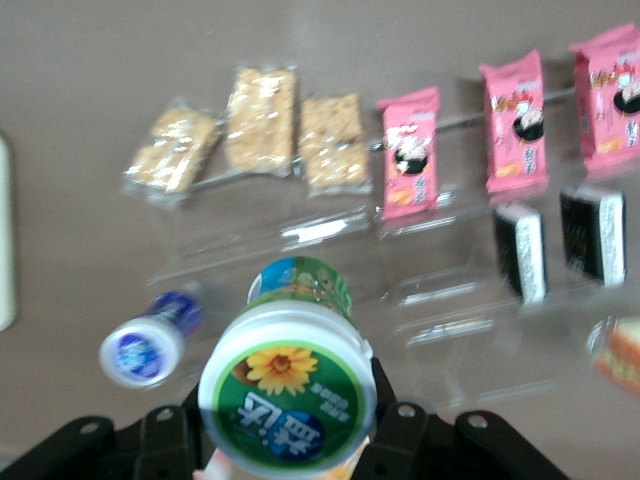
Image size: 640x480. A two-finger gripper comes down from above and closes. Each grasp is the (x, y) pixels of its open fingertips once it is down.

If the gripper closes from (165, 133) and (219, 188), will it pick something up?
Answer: No

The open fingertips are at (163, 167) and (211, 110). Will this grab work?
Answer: No

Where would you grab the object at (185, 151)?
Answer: [[142, 137], [214, 169]]

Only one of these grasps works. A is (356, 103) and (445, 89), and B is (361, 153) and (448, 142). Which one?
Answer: B

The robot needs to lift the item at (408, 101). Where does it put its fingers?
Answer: [[371, 161], [438, 157]]

